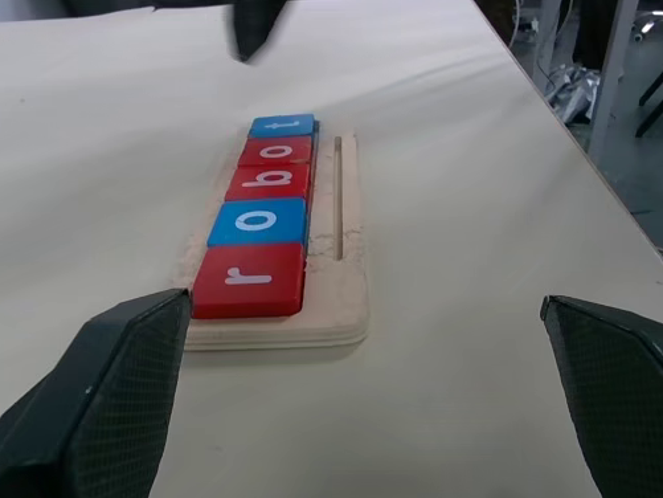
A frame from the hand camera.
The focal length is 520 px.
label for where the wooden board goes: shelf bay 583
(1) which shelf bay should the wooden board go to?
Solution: shelf bay 583
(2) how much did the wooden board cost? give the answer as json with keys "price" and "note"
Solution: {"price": null, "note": "can't tell the price from a photo"}
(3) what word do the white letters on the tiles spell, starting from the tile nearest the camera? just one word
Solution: robot
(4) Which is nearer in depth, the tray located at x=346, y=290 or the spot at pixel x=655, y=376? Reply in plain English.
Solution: Between the tray located at x=346, y=290 and the spot at pixel x=655, y=376, the one more in the foreground is the spot at pixel x=655, y=376.
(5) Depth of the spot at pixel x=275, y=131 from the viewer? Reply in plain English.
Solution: The camera sees the spot at pixel x=275, y=131 at a depth of 23.5 cm.
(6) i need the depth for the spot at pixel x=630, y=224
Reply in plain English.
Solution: By my estimate, the spot at pixel x=630, y=224 is 17.2 cm from the camera.
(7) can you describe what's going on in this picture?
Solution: a light wooden board with a row of red and blue tiles sits on a pale table. dark gripper fingers show at the left and right edges, and a blurry dark shape hangs near the top. past the table's edge there's a grey floor with some clutter.
